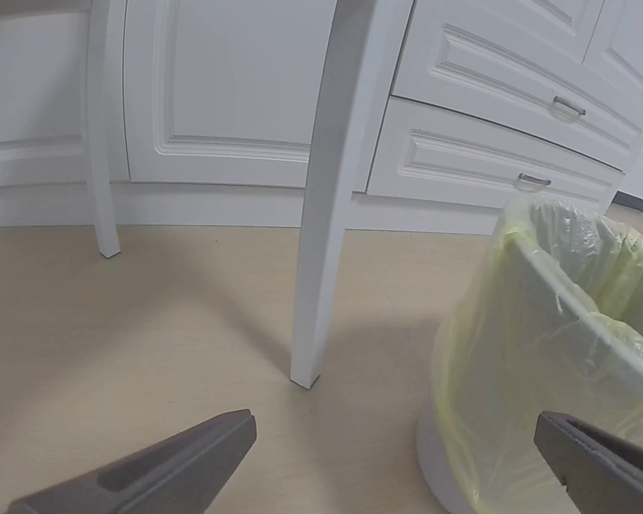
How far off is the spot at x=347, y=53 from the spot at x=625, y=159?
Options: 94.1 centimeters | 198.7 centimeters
94.1 centimeters
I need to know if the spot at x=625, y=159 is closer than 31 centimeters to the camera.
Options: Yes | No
No
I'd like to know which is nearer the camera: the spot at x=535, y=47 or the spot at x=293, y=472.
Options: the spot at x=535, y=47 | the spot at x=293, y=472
the spot at x=293, y=472
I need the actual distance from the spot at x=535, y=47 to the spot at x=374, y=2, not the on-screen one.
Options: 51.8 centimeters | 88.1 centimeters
51.8 centimeters
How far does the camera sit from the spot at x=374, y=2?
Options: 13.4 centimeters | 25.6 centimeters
13.4 centimeters
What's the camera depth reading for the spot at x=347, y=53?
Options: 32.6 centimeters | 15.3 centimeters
15.3 centimeters
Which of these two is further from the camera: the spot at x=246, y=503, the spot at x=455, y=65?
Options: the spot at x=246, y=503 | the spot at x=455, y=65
the spot at x=455, y=65
